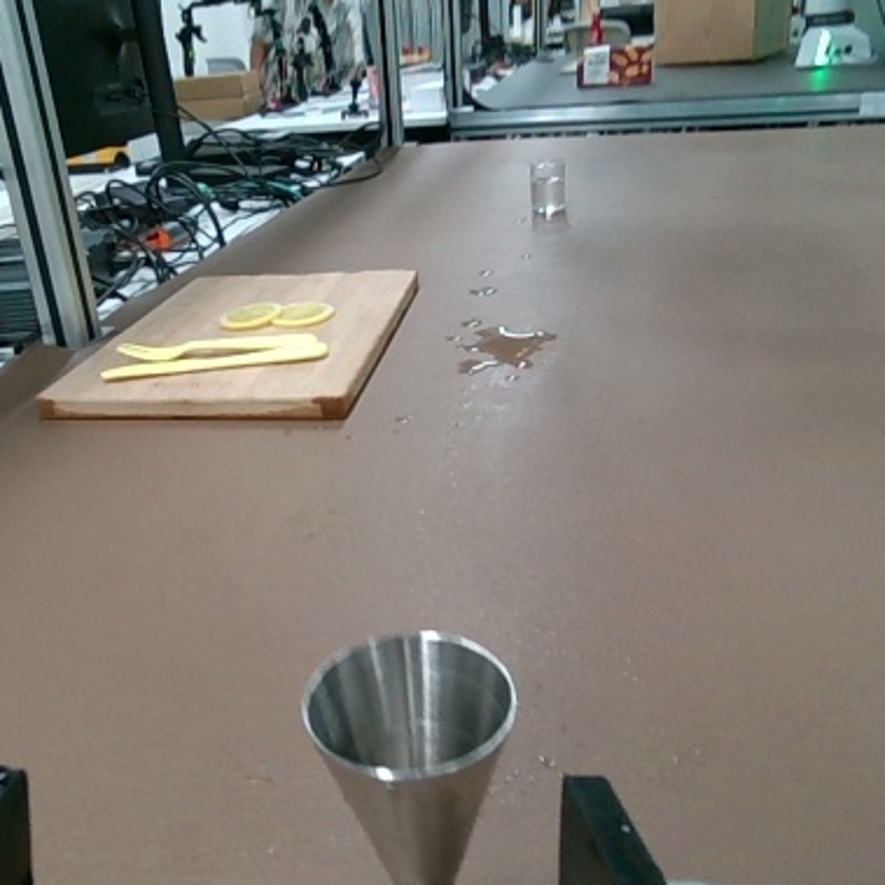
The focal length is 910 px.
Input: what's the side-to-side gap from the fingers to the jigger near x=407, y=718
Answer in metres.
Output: 0.023 metres to the right
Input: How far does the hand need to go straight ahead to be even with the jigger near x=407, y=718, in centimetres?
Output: 5.4 centimetres
